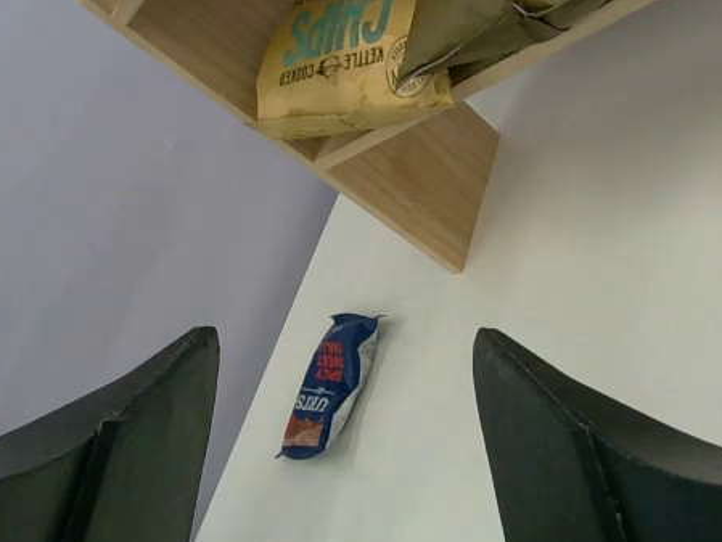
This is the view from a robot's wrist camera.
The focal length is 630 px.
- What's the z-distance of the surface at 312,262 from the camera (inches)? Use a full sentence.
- From the lens, the surface at 312,262 is about 39.8 inches away.
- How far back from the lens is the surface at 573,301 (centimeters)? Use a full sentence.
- Relative to the camera, the surface at 573,301 sits at a depth of 55.7 centimeters.
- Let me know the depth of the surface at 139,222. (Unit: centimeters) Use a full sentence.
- Looking through the camera, the surface at 139,222 is about 90.3 centimeters away.
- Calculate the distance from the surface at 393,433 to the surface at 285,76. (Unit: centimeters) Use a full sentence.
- As the crow flies, the surface at 393,433 to the surface at 285,76 is 36.8 centimeters.
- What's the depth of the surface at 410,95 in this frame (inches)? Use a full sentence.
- The distance between the lens and the surface at 410,95 is 17.3 inches.
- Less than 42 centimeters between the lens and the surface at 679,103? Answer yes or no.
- no
